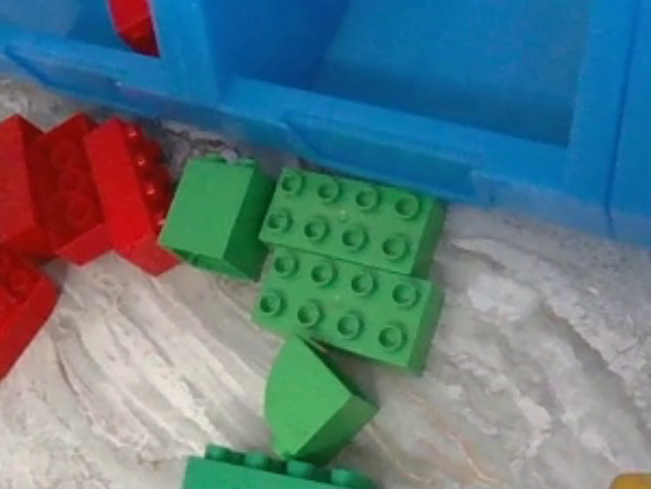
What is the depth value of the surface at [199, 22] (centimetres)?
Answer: 29.3
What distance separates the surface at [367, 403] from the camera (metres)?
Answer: 0.300
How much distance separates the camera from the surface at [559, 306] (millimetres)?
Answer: 303
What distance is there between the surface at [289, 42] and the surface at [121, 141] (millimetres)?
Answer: 84
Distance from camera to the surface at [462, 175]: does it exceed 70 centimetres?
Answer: No
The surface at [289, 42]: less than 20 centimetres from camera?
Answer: No
